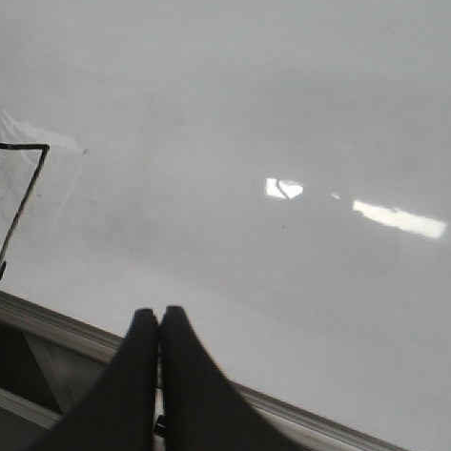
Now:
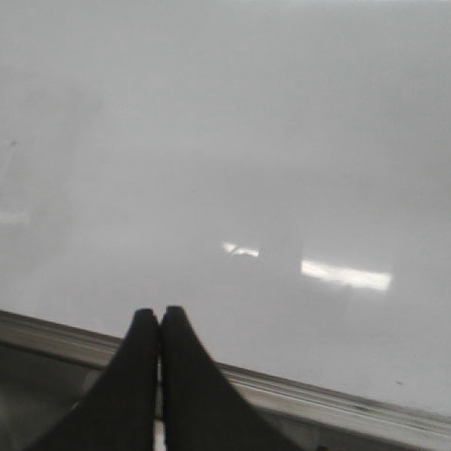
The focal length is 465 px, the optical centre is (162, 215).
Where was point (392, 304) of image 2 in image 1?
out of view
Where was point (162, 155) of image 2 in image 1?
[248, 181]
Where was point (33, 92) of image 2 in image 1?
[108, 96]
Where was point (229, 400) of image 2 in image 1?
on the gripper
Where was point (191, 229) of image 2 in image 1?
[274, 263]
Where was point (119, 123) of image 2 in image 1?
[202, 140]
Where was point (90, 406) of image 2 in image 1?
on the gripper
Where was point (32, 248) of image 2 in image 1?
[104, 261]
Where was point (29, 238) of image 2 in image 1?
[100, 251]
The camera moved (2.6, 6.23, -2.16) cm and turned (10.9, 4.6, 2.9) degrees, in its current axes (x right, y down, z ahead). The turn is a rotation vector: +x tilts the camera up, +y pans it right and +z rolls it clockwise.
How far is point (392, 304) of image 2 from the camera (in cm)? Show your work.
Same point in image 1: out of view, so can't triangulate
Depth ≈ 23.9 cm
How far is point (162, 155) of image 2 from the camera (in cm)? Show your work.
Same point in image 1: (248, 181)
Lens distortion: small
Corrected for the turn = (248, 181) rotated by (-10.9, -4.6, -2.9) degrees = (210, 266)
Parallax in y = 266 - 155 = 111 px
Pixels from centre = 266 - 215 = 51 px
Depth = (focal length * move down - pixels from centre * move ahead) / parallax = (465 * 6.23 - 51 * (-2.16)) / 111 = (2896.95 - (-110.16)) / 111 = 3007.11 / 111 = 27.1 cm
